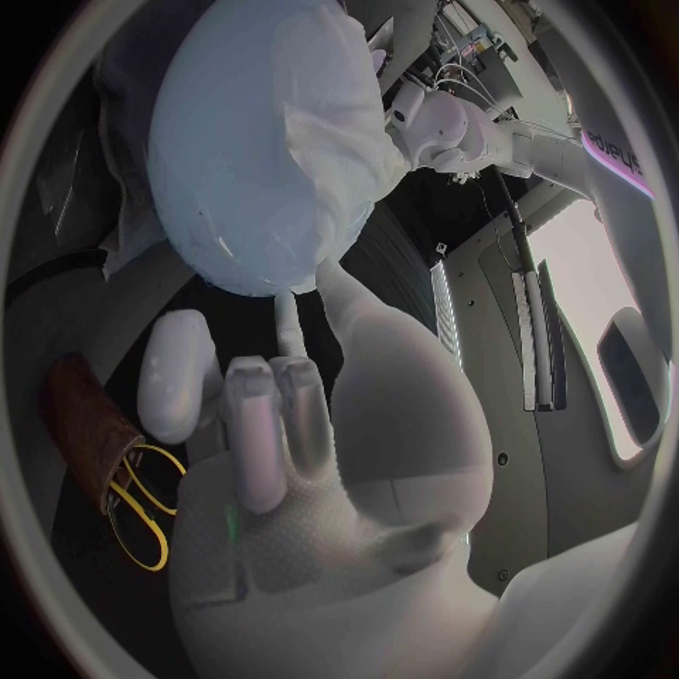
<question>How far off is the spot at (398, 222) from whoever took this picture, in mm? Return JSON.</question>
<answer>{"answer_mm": 2188}</answer>
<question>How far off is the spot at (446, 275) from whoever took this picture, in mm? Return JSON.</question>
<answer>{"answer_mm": 2143}</answer>
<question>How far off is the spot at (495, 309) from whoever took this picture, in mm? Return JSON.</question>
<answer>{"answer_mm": 1372}</answer>
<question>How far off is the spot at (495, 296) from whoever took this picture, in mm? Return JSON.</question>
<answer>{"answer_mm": 1410}</answer>
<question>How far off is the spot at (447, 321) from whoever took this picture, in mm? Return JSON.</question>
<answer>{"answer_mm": 1814}</answer>
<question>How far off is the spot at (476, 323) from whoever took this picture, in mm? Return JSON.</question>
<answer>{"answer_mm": 1515}</answer>
